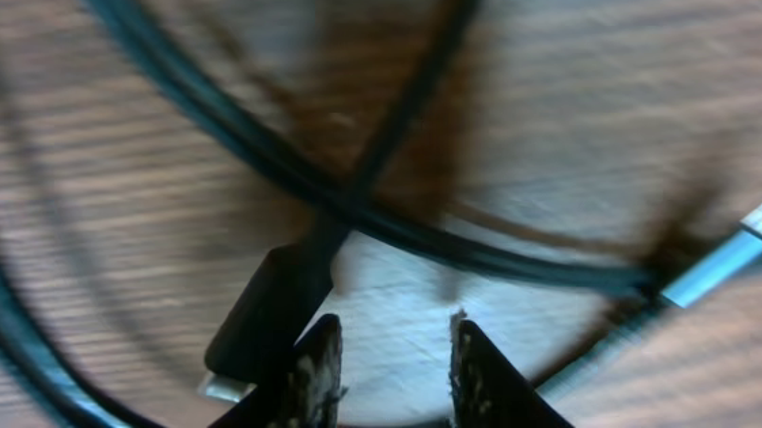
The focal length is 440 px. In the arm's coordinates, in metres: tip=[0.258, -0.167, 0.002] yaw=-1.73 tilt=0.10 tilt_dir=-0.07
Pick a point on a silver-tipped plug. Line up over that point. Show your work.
Silver-tipped plug: at (754, 241)
Spot straight below the gripper: (400, 306)
Gap right in the image ≈ 0.079 m
Gap up in the image ≈ 0.020 m
Image right, in the arm's axes = (cos(yaw), sin(yaw)) = (cos(-1.73), sin(-1.73)) = (-0.159, -0.987)
Image up, in the arm's axes = (-sin(yaw), cos(yaw)) = (0.987, -0.159)
Move = gap right · image right + gap up · image up = 0.079 · (-0.159, -0.987) + 0.020 · (0.987, -0.159) = (0.007, -0.081) m
Target = tip + move = (0.258, -0.167) + (0.007, -0.081) = (0.265, -0.248) m
Length of the move = √(0.007² + (-0.081)²) = 0.081 m
Already lined up (within 0.02 m)? 0.081 ≥ 0.02, so no
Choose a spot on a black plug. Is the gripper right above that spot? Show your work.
Black plug: at (269, 313)
Spot straight below the gripper: (400, 306)
Gap right in the image ≈ -0.026 m
Gap up in the image ≈ 0.010 m
Image right, in the arm's axes = (cos(yaw), sin(yaw)) = (cos(-1.73), sin(-1.73)) = (-0.159, -0.987)
Image up, in the arm's axes = (-sin(yaw), cos(yaw)) = (0.987, -0.159)
Move = gap right · image right + gap up · image up = -0.026 · (-0.159, -0.987) + 0.010 · (0.987, -0.159) = (0.014, 0.024) m
Target = tip + move = (0.258, -0.167) + (0.014, 0.024) = (0.272, -0.143) m
Length of the move = √(0.014² + 0.024²) = 0.028 m
Lined up (within 0.02 m)? 0.028 ≥ 0.02, so no
